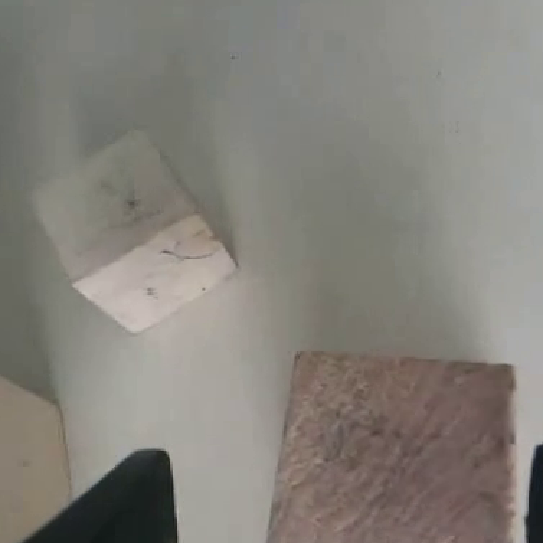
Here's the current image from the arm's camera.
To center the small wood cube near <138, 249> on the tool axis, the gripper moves 5.9cm to the left and 1.6cm up.
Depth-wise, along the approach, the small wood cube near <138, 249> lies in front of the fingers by 9.6cm.
